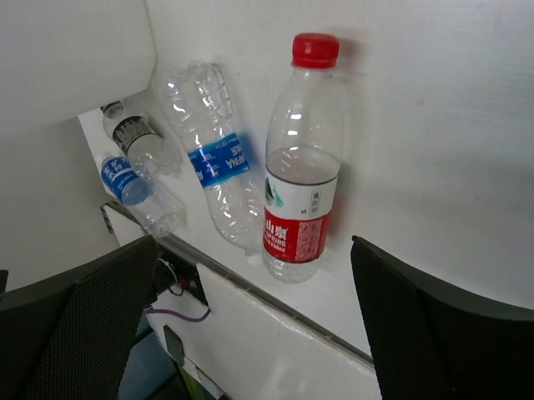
Should the gripper translate right or left in the image frame to decrease separation from the blue-labelled bottle seen at (193, 97)?

Left

Determine whether the gripper lies to the right or left of the red-labelled bottle seen at (306, 129) in image coordinates.

Left

Would a 15 cm advance along the gripper axis leave the fingertips short of the level of the blue-labelled bottle seen at (193, 97)?

Yes

